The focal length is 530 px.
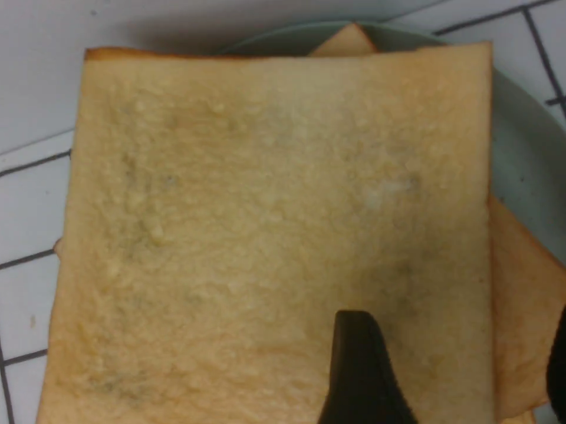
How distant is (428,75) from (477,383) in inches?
3.43

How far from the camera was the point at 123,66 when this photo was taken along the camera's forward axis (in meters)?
0.168

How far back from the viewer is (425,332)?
0.145m

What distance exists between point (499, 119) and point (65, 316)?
0.536ft

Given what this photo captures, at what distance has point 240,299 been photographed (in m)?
0.154

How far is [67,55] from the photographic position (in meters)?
0.199

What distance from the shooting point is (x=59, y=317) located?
15.6 centimetres

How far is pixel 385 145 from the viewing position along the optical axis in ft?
0.515

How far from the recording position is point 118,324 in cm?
15.5

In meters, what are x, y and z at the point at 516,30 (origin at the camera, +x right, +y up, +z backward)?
(0.091, 0.071, -0.215)

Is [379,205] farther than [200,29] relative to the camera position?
No

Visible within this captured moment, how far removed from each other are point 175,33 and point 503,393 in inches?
6.57

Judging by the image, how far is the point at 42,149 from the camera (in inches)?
9.28

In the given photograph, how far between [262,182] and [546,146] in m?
0.102

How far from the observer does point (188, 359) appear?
15.1 centimetres

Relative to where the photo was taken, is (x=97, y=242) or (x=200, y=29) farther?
(x=200, y=29)

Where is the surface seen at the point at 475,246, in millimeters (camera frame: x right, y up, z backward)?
(52, -9, -148)

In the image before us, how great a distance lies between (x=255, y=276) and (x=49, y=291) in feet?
0.378

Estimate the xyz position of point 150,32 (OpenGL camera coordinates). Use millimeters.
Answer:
(-50, 68, -201)

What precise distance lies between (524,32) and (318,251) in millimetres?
132
